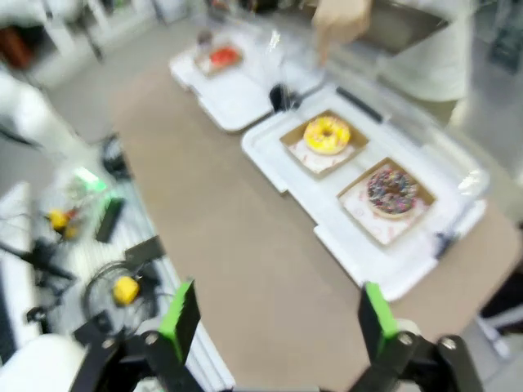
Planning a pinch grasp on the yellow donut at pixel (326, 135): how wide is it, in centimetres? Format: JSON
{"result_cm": 9.5}

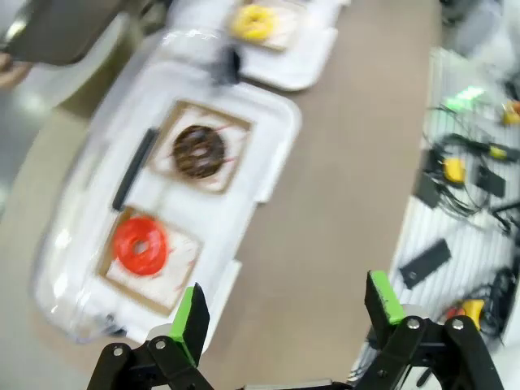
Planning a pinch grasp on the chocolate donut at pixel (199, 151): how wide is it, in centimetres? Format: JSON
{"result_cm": 8.4}

